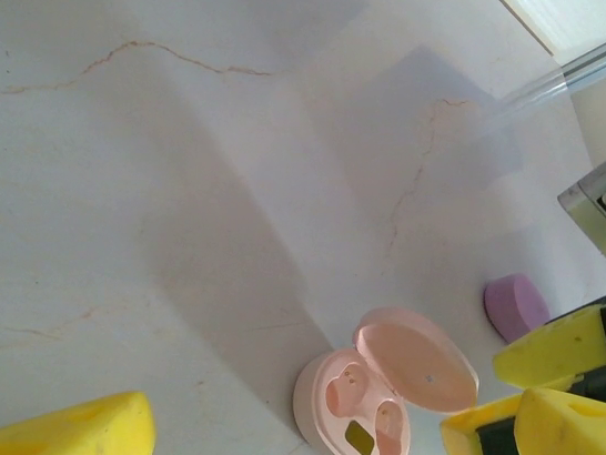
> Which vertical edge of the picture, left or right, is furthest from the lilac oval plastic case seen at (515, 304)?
Left.
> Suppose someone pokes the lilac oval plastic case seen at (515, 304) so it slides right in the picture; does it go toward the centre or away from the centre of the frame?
Away from the centre.
